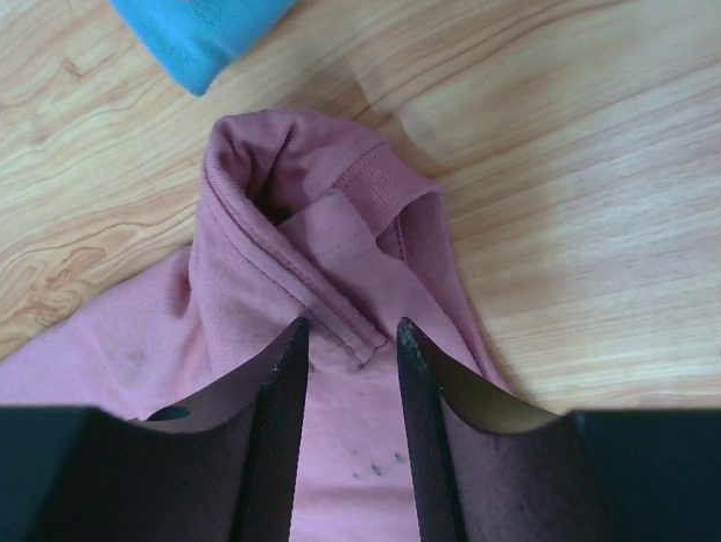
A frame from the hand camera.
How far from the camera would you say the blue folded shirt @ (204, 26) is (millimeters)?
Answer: 117 millimeters
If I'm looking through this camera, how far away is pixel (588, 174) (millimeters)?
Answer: 126 millimeters
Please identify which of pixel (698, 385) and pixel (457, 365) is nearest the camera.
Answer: pixel (457, 365)
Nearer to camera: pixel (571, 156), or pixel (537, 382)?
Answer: pixel (571, 156)
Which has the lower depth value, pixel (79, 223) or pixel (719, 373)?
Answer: pixel (719, 373)
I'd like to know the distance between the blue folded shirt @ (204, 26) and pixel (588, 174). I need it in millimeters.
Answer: 112 millimeters
